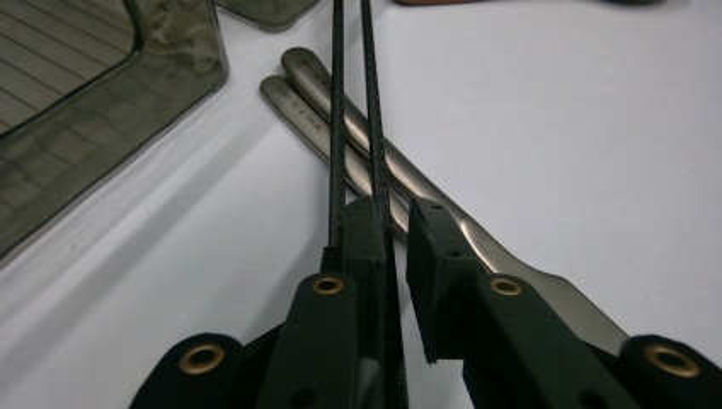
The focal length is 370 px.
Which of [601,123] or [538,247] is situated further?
[601,123]

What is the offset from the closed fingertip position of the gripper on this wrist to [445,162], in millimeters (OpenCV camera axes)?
(22, -22, 27)

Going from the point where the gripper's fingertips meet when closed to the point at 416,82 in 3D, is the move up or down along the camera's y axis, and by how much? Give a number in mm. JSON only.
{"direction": "up", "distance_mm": 60}

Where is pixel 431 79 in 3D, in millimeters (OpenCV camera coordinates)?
(32, -56, 165)

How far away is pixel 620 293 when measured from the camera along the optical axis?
0.115 m

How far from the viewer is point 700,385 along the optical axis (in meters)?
0.047

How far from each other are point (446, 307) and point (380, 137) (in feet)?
0.250

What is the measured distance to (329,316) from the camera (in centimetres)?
6.0

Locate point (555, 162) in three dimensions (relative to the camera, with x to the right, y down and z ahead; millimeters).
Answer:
(77, -16, 143)

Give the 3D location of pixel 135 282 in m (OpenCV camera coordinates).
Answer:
(-0.067, 0.023, 0.109)

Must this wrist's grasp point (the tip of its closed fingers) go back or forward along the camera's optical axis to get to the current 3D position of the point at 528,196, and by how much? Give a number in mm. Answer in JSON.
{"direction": "forward", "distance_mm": 21}

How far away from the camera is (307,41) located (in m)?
0.174

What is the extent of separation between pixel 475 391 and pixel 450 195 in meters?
0.075

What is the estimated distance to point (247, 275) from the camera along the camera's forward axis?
0.368ft

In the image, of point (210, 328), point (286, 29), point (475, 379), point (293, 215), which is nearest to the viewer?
point (475, 379)

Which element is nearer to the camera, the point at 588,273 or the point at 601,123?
the point at 588,273

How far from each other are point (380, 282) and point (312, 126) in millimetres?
82

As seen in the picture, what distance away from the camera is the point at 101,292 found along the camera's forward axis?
107mm

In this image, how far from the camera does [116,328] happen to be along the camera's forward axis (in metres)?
0.102

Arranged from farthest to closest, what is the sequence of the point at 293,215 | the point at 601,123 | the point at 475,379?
the point at 601,123
the point at 293,215
the point at 475,379

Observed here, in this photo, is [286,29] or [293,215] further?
[286,29]

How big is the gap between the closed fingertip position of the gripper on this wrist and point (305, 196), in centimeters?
3.5

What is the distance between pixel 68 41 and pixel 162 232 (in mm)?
109

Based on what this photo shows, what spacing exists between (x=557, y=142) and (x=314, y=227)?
0.104 m

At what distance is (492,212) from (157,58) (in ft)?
0.406

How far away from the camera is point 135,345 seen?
100 millimetres

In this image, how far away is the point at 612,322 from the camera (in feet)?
0.354
